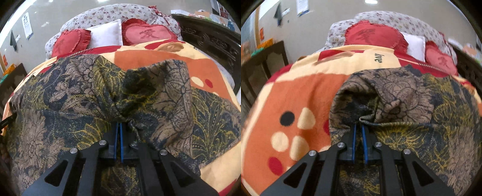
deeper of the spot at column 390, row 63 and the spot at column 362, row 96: the spot at column 390, row 63
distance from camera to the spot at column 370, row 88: 4.2 inches
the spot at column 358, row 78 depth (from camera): 4.4 inches
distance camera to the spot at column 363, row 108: 4.0 inches
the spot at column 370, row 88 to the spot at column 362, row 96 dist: 0.5 inches
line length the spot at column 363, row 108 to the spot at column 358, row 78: 1.5 inches
